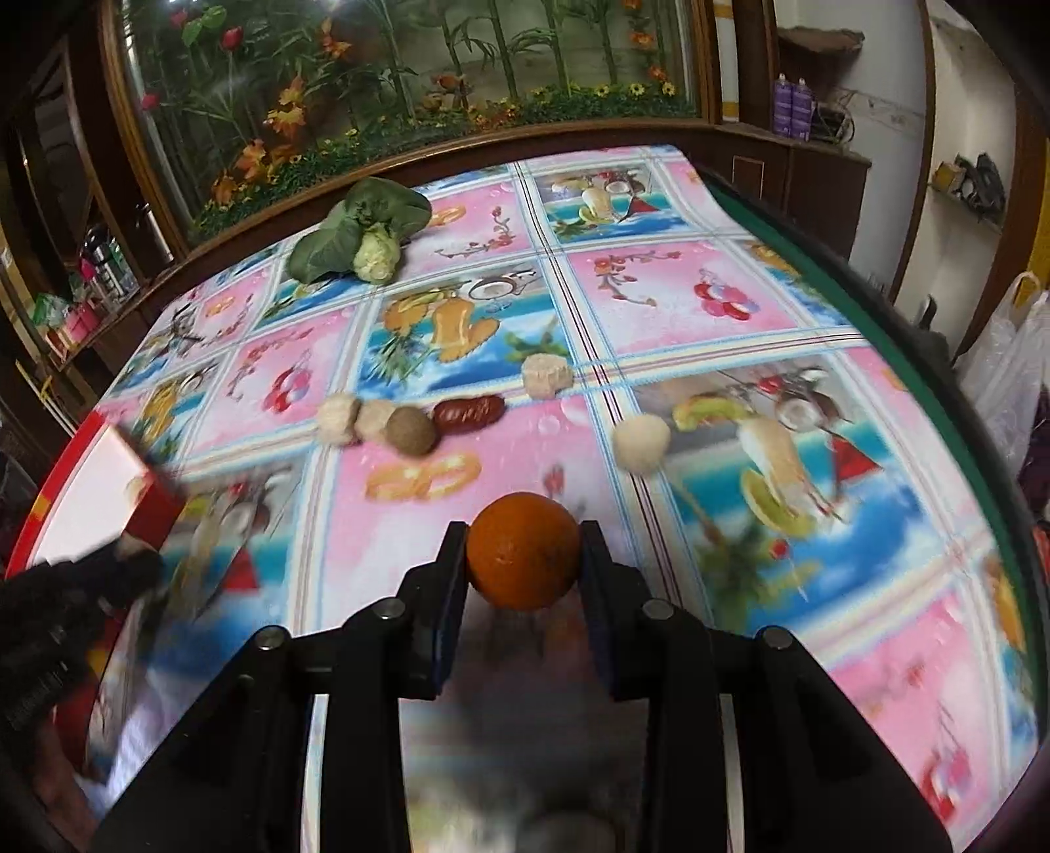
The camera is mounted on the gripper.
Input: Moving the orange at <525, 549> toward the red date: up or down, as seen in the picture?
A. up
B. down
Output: A
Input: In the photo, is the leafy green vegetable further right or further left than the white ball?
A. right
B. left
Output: B
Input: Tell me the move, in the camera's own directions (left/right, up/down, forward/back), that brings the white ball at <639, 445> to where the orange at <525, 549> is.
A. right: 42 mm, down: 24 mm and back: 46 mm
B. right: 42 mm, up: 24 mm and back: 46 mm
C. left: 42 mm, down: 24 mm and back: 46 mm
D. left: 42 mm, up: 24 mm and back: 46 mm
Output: C
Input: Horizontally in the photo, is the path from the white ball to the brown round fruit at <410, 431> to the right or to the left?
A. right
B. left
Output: B
